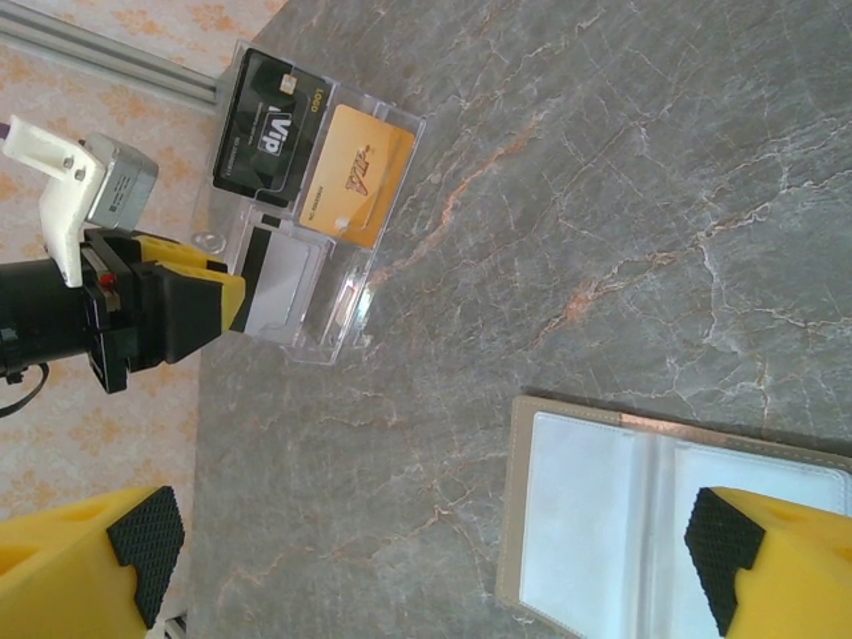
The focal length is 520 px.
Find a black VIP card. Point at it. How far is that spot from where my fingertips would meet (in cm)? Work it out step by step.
Where the fingertips would meet: at (433, 510), depth: about 9.3 cm
Black VIP card: at (280, 103), depth: about 34.7 cm
Ahead = object depth - fingertip depth = 34.7 - 9.3 = 25.4 cm
Right of the fingertips: about -10.2 cm
Down from the fingertips: about -17.7 cm
Distance = sqrt(ahead^2 + right^2 + down^2) = sqrt(25.4^2 + (-10.2)^2 + (-17.7)^2) = 32.6 cm
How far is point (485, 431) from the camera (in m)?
0.289
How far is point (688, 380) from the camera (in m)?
0.209
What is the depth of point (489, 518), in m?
0.282
